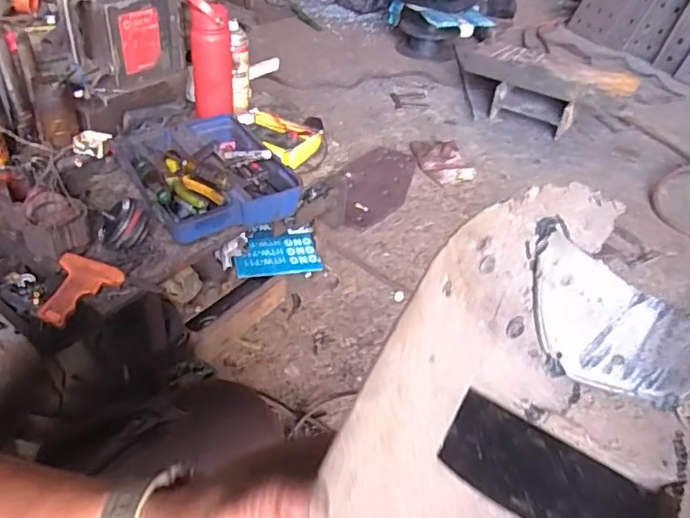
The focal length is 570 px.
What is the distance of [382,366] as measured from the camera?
26.3 centimetres

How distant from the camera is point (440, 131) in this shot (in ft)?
6.407

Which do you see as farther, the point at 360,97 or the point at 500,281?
the point at 360,97

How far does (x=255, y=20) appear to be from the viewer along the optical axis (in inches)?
106.03

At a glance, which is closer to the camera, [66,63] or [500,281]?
[500,281]

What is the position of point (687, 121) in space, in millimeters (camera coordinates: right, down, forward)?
(1300, -528, 2207)

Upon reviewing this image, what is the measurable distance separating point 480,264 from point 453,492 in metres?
0.118

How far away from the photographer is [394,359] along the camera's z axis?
271mm

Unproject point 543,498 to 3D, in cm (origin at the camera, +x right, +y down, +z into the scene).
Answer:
(9.9, 12.0, 29.4)

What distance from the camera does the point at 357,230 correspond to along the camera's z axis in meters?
1.455

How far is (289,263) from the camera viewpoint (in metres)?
1.188

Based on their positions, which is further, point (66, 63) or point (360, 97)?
point (360, 97)

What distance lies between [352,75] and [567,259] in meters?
1.995

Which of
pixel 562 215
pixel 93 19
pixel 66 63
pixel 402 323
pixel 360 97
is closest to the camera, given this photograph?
pixel 402 323

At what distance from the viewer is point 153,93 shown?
3.621ft

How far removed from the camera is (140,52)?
107.6 cm

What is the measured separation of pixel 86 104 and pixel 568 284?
3.192ft

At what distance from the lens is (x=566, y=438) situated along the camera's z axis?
314 mm

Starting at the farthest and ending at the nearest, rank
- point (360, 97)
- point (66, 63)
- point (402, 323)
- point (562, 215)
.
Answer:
point (360, 97) → point (66, 63) → point (562, 215) → point (402, 323)

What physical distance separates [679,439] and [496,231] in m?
0.143

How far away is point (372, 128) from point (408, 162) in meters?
0.231

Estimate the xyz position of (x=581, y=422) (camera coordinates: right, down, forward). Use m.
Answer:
(0.129, 0.089, 0.321)

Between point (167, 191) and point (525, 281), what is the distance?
670 millimetres
